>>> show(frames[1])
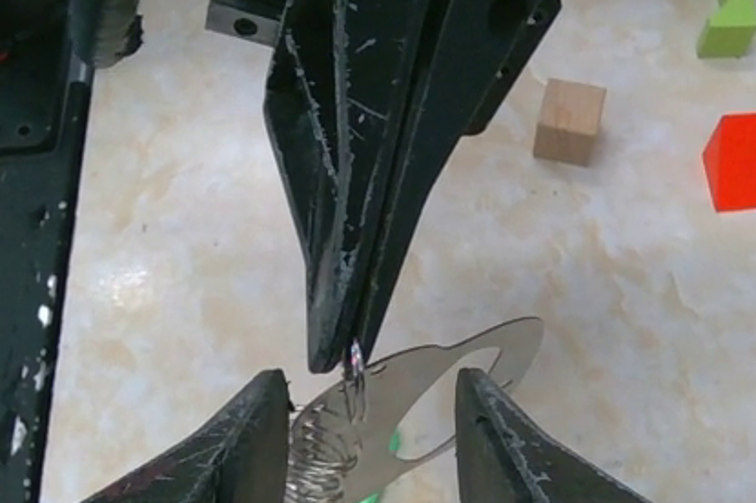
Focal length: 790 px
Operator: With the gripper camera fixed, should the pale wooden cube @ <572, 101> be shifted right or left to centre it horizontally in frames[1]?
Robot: left
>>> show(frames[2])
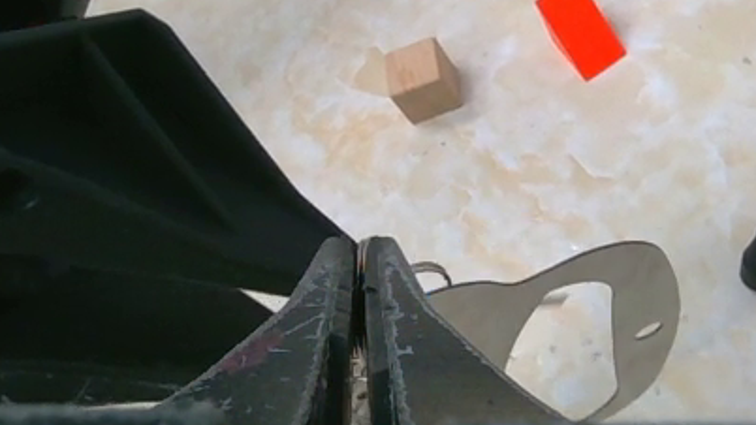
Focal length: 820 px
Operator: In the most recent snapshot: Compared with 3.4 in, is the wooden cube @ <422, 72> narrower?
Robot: yep
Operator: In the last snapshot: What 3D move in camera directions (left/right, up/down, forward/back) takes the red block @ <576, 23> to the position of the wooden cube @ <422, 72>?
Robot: left by 3.0 in, down by 0.9 in, forward by 0.6 in
